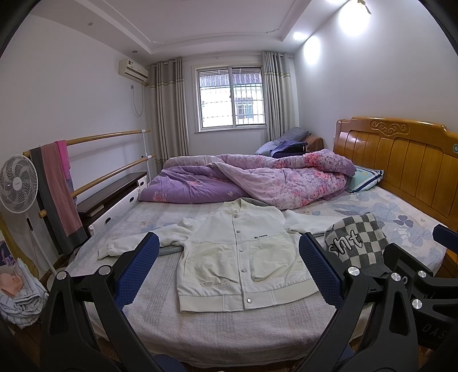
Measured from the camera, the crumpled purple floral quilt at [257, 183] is 1065 mm away.
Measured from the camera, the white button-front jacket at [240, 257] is 581 mm away.
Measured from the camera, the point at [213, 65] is 2822 mm away.
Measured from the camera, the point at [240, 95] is 3103 mm away.
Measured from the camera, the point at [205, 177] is 1315 mm away.
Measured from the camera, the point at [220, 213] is 884 mm away.
